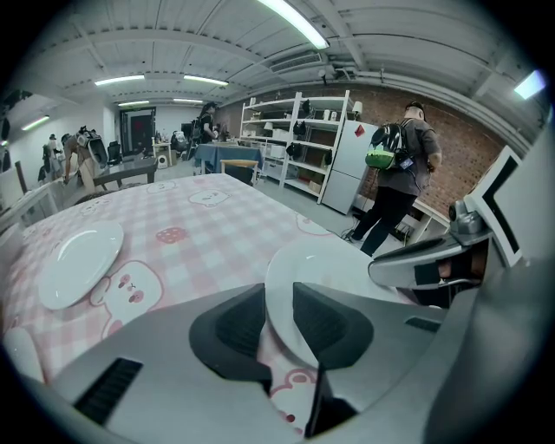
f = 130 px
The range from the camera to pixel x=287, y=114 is 2.59 metres.
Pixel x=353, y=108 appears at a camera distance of 1.67 metres.
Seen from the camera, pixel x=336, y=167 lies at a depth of 2.18 metres.
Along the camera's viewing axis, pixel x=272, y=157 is 2.95 metres out.
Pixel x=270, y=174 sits 3.26 metres from the camera.
